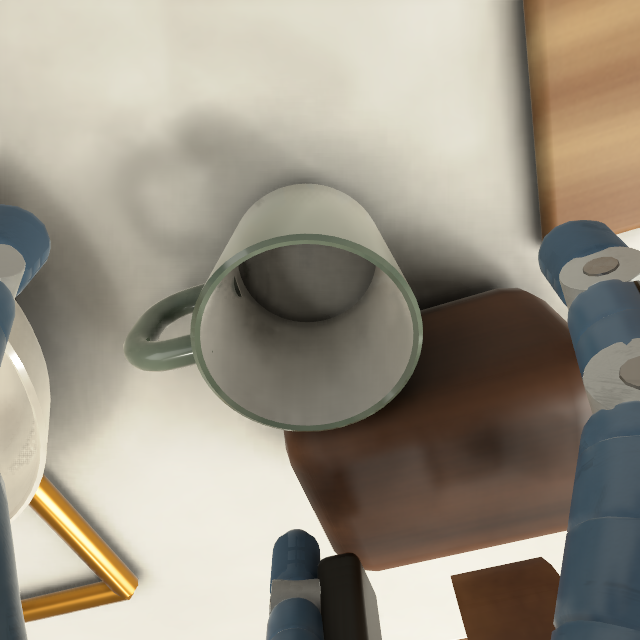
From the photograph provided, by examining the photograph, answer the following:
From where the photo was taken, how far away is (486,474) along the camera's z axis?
17.1cm

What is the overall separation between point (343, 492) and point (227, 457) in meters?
0.120

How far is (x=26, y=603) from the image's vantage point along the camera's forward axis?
329 mm

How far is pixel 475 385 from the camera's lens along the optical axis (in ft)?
0.529

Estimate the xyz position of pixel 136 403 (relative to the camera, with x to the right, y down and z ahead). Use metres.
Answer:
(-0.104, 0.047, 0.250)

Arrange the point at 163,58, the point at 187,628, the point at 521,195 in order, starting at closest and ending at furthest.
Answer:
1. the point at 163,58
2. the point at 521,195
3. the point at 187,628

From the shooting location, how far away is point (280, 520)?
0.993ft

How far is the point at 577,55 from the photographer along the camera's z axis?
0.539ft

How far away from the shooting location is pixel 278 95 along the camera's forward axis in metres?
0.177

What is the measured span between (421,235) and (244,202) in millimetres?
82

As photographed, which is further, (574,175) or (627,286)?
(574,175)

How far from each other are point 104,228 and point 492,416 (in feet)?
0.596

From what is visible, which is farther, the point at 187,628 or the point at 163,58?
the point at 187,628

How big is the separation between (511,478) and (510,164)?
0.131m

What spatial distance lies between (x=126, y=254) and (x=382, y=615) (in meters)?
0.345

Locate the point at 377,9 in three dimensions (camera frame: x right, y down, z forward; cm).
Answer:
(2.1, -11.5, 16.4)

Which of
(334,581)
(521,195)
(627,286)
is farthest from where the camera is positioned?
(521,195)

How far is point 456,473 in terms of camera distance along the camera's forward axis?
6.69 inches

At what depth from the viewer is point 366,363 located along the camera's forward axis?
0.576 ft

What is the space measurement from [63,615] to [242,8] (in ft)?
1.421

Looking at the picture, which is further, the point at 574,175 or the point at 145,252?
the point at 145,252

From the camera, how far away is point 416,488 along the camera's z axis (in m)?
0.173

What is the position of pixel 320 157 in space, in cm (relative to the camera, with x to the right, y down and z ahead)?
(0.0, -6.9, 18.9)
